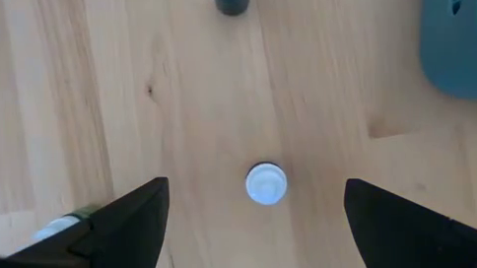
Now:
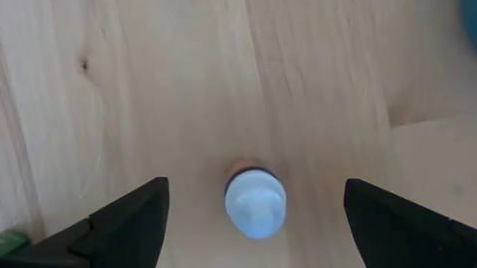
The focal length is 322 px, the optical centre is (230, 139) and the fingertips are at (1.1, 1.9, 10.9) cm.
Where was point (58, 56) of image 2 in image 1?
[132, 84]
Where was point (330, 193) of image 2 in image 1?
[324, 183]
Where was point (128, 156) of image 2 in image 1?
[178, 153]
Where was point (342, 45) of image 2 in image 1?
[334, 79]
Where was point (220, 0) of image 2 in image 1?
[246, 47]
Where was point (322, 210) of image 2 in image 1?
[317, 196]
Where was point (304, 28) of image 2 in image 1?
[306, 67]
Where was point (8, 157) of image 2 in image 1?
[94, 152]
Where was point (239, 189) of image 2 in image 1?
[256, 178]
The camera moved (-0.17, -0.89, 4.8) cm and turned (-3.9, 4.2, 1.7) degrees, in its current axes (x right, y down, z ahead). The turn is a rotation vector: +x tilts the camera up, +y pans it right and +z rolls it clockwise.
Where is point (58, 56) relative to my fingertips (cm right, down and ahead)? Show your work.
In image 1: (132, 84)
Lens distortion: small
With the camera's turn undone = (132, 84) rotated by (3.9, -4.2, -1.7) degrees = (102, 63)
Parallax in x = 102 - 58 = 44 px
Pixels from centre = 102 - 230 = -128 px
Depth = (focal length × move right - pixels from centre × move ahead) / parallax = (322 × (-0.17) - (-128) × 4.8) / 44 = (-54.74 - (-614.4)) / 44 = 559.66 / 44 = 12.7 cm
Right of the camera = (x - centre x) × depth / focal length = (58 - 230) × 12.7 / 322 = -6.8 cm
Down from the camera = (y - centre y) × depth / focal length = (56 - 139) × 12.7 / 322 = -3.3 cm
From the fingertips = (right, down, depth) - fingertips = (-6.8, -3.3, 12.7) - (1.1, 1.9, 10.9) = (-7.9, -5.2, 1.8) cm
Would closing now pinch that exact spot? no
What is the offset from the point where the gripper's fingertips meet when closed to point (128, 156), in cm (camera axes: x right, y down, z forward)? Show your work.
In image 1: (178, 153)
Lens distortion: small
With the camera's turn undone = (178, 153) rotated by (3.9, -4.2, -1.7) degrees = (154, 133)
Parallax in x = 154 - 128 = 26 px
Pixels from centre = 154 - 230 = -76 px
Depth = (focal length × move right - pixels from centre × move ahead) / parallax = (322 × (-0.17) - (-76) × 4.8) / 26 = (-54.74 - (-364.8)) / 26 = 310.06 / 26 = 11.9 cm
Right of the camera = (x - centre x) × depth / focal length = (128 - 230) × 11.9 / 322 = -3.8 cm
Down from the camera = (y - centre y) × depth / focal length = (156 - 139) × 11.9 / 322 = 0.6 cm
From the fingertips = (right, down, depth) - fingertips = (-3.8, 0.6, 11.9) - (1.1, 1.9, 10.9) = (-4.9, -1.3, 1.0) cm
Would closing now pinch that exact spot? maybe
